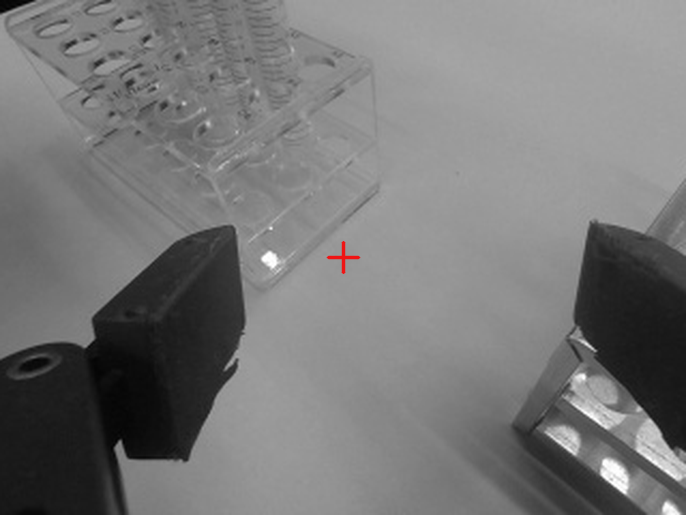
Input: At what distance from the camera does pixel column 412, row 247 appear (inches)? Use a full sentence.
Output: In this image, the depth of pixel column 412, row 247 is roughly 8.4 inches.
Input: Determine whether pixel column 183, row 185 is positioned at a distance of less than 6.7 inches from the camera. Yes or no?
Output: no
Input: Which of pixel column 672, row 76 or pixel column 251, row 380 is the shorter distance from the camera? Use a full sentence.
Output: Looking at pixel column 672, row 76 and pixel column 251, row 380, the camera sits closer to pixel column 251, row 380.
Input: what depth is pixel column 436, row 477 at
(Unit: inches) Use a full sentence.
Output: The camera is separated from pixel column 436, row 477 by 6.2 inches.
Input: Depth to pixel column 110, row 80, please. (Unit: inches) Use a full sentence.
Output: Pixel column 110, row 80 has a depth from the camera of 7.6 inches.
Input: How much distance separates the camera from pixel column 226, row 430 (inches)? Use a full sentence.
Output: From the look of it, pixel column 226, row 430 is 6.9 inches from the camera.
